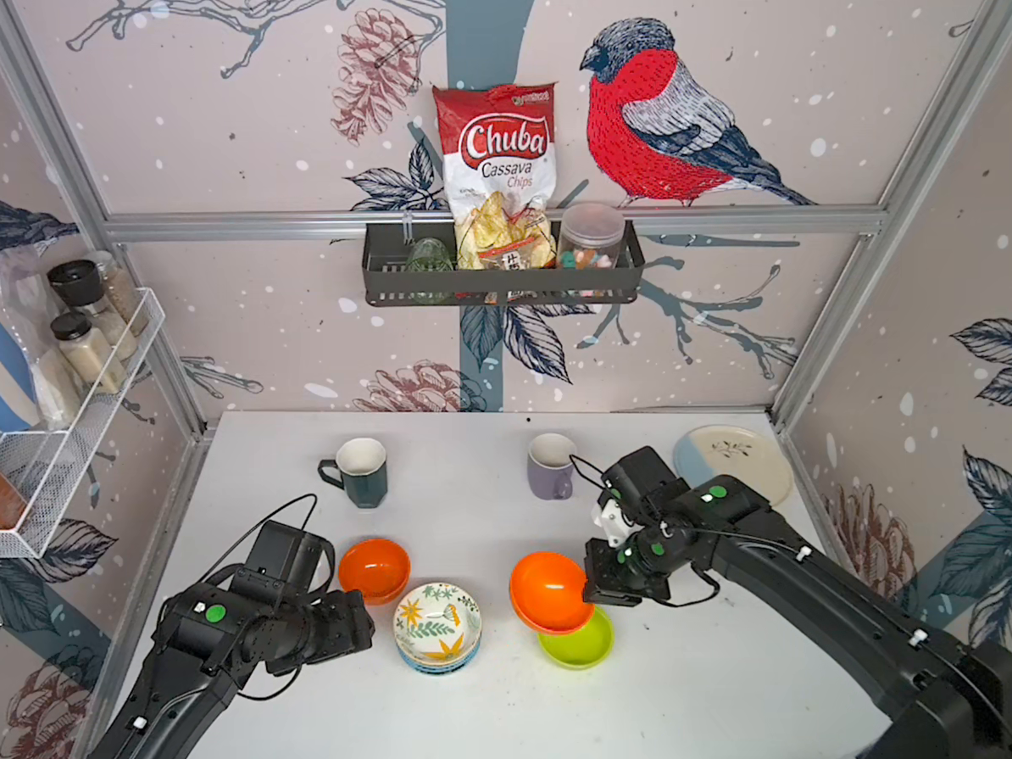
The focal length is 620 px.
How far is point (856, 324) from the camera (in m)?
1.052
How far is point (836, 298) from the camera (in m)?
1.052
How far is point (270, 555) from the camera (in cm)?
56.4
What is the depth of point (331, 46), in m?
0.797
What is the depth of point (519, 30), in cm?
78.7
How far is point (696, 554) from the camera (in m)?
0.581
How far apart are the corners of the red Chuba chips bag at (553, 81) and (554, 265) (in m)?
0.237
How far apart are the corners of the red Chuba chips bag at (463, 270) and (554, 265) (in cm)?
14.3
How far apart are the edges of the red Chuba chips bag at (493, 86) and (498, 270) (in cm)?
23.0
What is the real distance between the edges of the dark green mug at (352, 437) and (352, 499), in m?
0.107
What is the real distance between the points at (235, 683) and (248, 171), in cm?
75.5
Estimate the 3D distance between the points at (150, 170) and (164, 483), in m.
0.556
